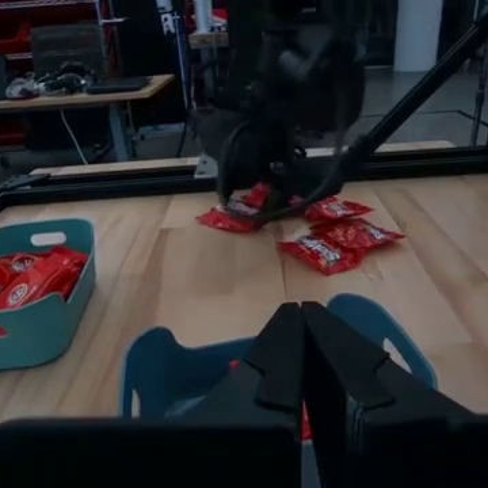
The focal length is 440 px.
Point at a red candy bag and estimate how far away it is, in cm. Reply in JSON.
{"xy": [354, 235], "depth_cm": 46.1}
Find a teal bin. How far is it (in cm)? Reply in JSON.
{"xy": [41, 324], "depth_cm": 31.1}
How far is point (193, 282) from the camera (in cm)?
42.1
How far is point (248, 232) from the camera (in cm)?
51.0
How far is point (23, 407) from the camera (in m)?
0.293
